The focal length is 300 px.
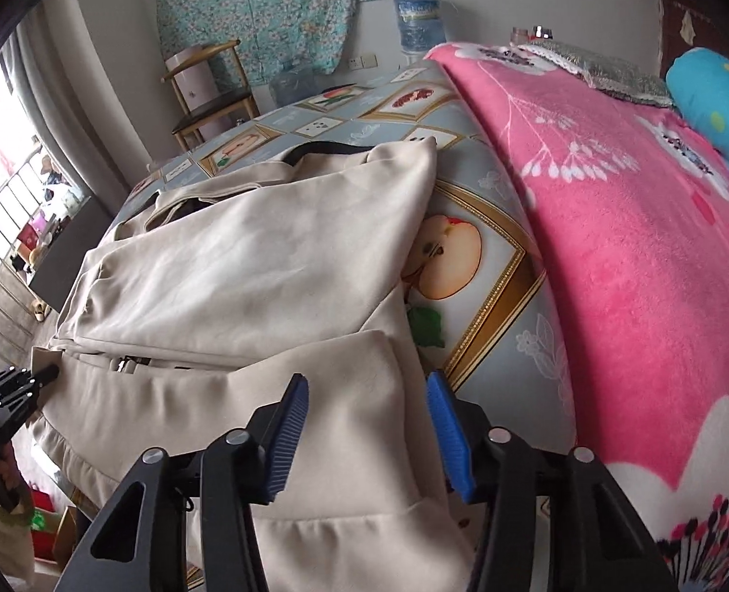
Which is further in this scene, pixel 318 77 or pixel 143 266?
pixel 318 77

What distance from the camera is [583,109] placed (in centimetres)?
27.7

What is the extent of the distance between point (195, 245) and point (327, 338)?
0.19 meters

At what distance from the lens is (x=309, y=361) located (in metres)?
0.14

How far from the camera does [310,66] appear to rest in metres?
1.40

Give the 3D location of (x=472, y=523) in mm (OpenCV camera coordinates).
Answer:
(51, 106, 104)

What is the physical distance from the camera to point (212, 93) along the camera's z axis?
135.8 cm

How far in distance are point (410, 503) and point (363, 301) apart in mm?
108

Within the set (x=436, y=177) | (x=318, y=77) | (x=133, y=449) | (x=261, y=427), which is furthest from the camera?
(x=318, y=77)

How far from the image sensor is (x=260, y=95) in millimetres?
1516

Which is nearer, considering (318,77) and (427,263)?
(427,263)

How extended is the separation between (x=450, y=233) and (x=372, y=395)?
122 millimetres

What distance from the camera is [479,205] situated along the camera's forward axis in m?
0.20

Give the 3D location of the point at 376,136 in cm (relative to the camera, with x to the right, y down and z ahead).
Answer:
(1.4, -19.3, 32.6)

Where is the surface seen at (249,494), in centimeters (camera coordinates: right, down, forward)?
(-3.0, 5.0, 6.0)

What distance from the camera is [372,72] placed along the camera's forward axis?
150.5 cm

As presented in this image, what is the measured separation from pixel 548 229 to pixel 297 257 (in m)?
0.19

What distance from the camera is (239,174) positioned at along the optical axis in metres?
0.29

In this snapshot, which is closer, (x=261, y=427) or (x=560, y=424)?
(x=261, y=427)

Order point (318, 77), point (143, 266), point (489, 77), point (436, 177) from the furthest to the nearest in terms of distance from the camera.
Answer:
point (318, 77)
point (489, 77)
point (143, 266)
point (436, 177)

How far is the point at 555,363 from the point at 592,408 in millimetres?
43

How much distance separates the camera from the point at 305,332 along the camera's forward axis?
0.16m

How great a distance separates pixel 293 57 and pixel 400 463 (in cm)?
203.3
